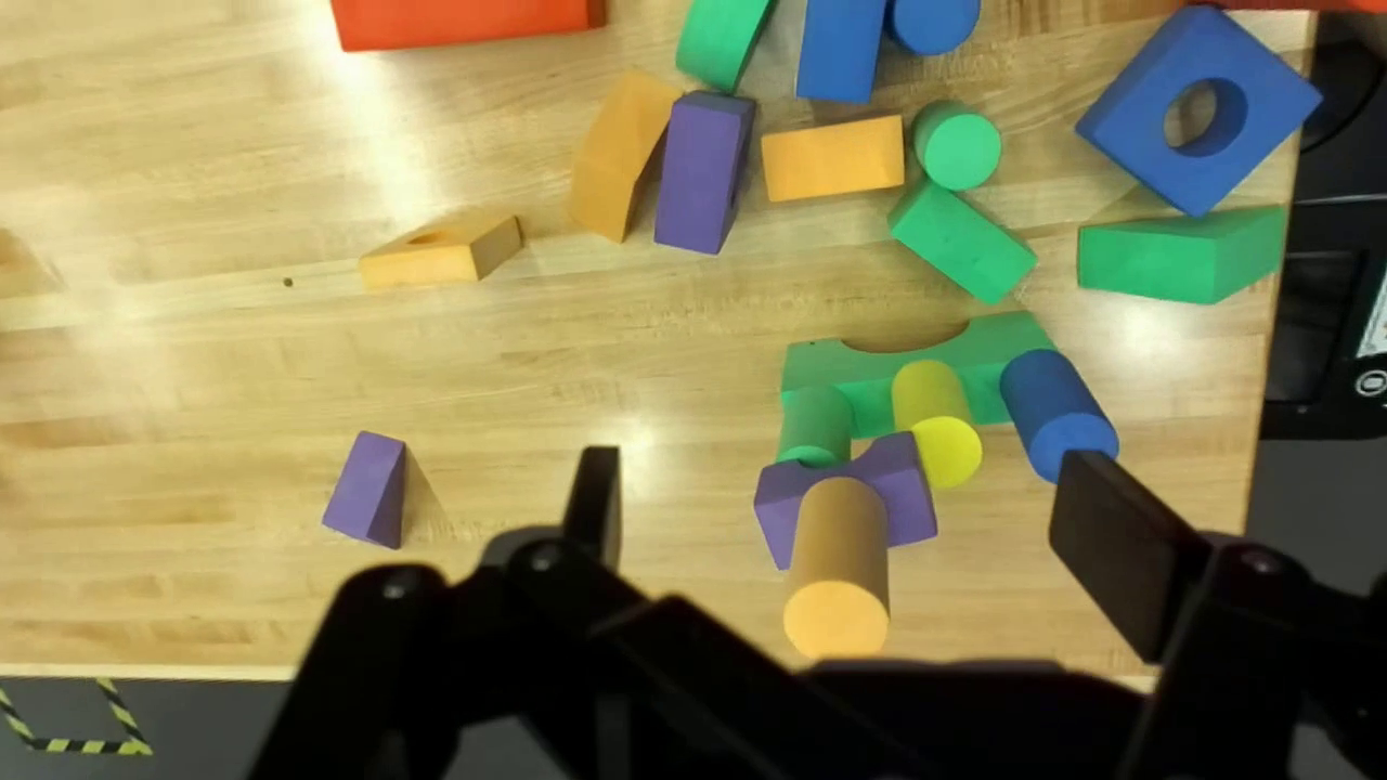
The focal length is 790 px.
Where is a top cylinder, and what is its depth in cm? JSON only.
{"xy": [841, 562], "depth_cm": 28.6}
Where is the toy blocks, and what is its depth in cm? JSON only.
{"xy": [835, 160], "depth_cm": 43.2}
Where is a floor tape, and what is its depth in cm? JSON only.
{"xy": [92, 745], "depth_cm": 238.9}
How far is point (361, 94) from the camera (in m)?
0.50
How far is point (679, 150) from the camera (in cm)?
40.9
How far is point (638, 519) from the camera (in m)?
0.60
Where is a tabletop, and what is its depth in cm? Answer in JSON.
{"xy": [542, 359], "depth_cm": 55.6}
